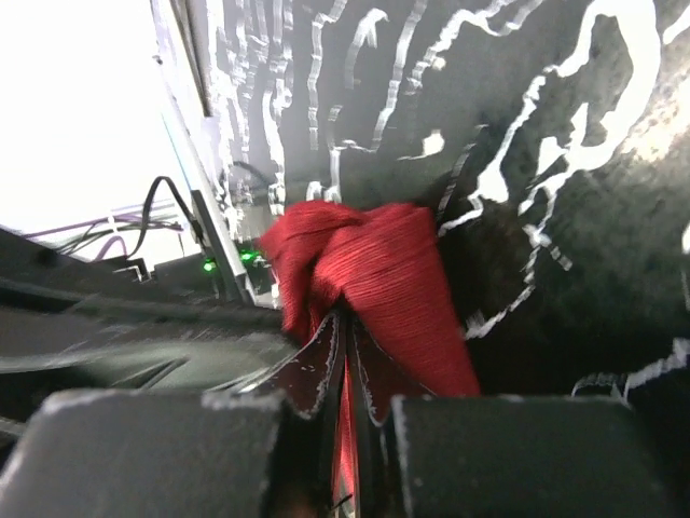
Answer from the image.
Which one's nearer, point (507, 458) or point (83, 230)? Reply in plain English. Looking at point (507, 458) and point (83, 230), the camera sits closer to point (507, 458).
